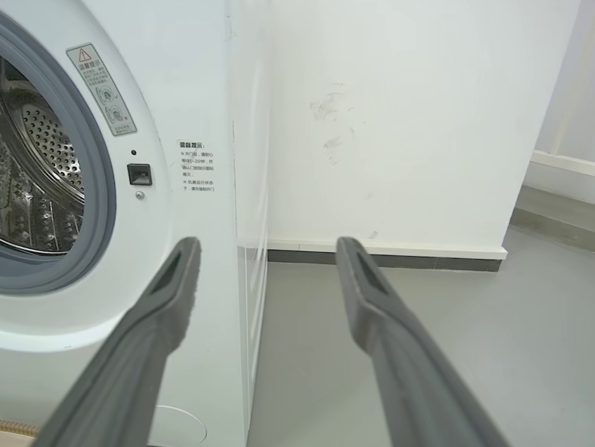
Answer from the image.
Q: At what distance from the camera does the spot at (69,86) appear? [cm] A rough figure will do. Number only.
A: 30
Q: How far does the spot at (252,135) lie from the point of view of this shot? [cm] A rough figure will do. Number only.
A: 45
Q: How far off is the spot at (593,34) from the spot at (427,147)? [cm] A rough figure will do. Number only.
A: 84
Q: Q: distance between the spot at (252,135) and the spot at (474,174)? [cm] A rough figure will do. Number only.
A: 74
